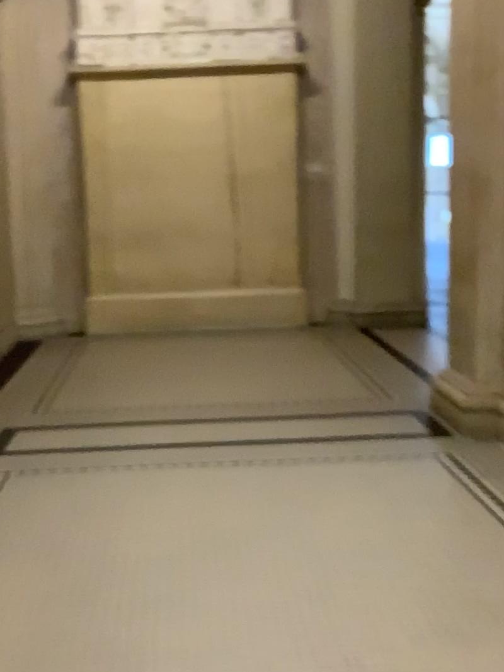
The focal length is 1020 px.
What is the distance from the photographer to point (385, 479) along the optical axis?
494 centimetres

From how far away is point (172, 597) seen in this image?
358cm

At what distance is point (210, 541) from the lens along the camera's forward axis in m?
4.14

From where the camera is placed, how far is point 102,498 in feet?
15.5

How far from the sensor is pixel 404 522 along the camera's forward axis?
14.2 feet
